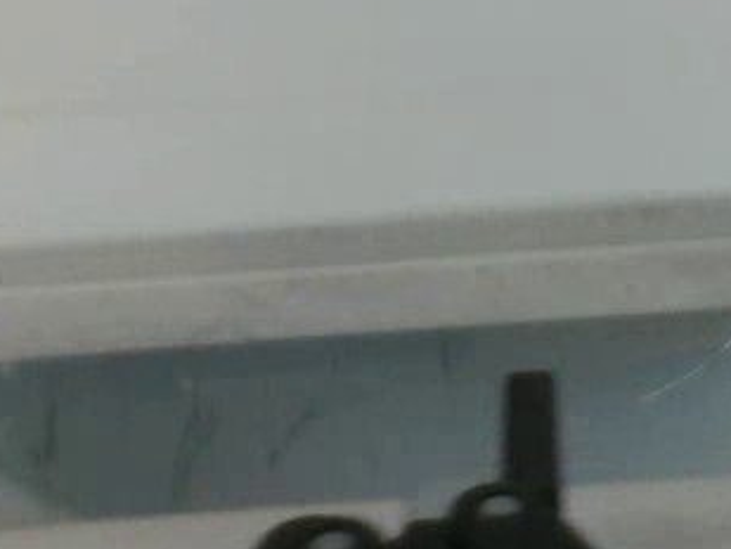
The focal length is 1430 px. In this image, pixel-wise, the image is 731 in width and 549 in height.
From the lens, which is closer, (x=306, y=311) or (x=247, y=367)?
(x=306, y=311)

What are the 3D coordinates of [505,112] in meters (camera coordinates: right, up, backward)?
(0.022, 0.026, -0.226)

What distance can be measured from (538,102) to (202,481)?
1.087 feet

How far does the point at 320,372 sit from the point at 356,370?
0.01m

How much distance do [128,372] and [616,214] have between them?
1.121 feet

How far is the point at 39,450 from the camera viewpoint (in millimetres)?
495

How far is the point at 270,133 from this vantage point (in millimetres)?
230

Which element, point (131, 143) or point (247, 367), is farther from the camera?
point (247, 367)

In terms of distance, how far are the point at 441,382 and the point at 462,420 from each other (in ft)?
0.05

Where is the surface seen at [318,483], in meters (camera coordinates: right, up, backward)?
(-0.017, -0.076, -0.524)

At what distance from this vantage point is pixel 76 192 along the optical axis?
9.08 inches

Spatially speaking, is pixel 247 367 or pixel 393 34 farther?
pixel 247 367

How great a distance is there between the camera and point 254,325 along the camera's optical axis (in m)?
0.25

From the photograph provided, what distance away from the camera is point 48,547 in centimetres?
22.8

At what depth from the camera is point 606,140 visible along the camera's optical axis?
22.2 cm

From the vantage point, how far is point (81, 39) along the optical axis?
0.24 metres

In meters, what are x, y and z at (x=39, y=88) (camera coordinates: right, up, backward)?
(-0.052, 0.030, -0.238)

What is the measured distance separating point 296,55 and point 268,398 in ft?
1.03

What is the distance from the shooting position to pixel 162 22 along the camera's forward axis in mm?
240

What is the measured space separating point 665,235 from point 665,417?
0.31 m

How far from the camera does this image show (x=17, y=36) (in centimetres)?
24.3
